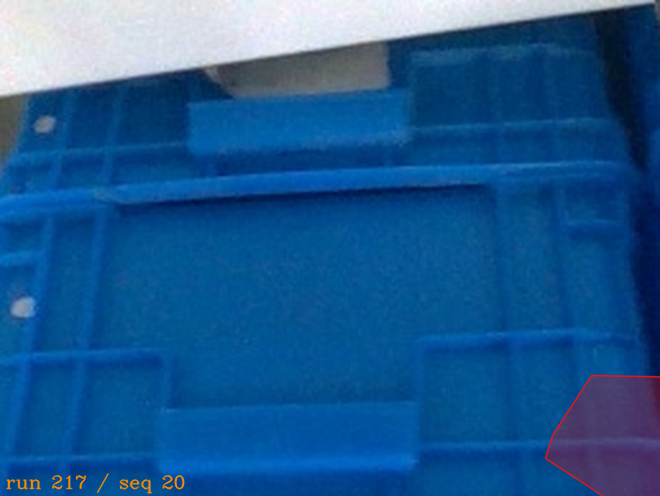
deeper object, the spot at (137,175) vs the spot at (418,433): the spot at (137,175)
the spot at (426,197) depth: 471 mm
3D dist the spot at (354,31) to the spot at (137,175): 126 mm
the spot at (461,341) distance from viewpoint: 428 mm
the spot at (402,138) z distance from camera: 476 mm
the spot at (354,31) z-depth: 461 mm
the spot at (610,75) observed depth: 512 mm
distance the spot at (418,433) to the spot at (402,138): 143 mm
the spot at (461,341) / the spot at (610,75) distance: 172 mm
